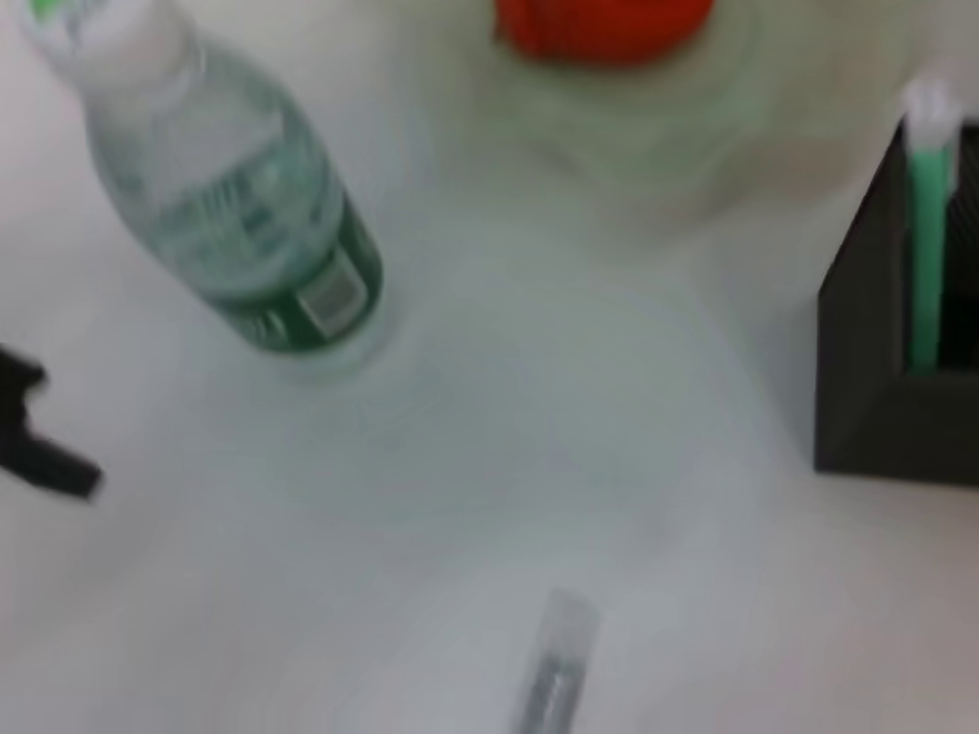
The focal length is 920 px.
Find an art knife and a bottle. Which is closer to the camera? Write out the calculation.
Art knife: pixel (551, 690), depth ≈ 28.9 cm
Bottle: pixel (231, 201), depth ≈ 24.4 cm
Compare the depths: 24.4 < 28.9
Closer: bottle
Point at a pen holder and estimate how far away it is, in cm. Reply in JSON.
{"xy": [903, 384], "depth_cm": 22.6}
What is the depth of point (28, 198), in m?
0.392
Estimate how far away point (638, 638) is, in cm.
30.0
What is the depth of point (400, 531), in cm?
32.1
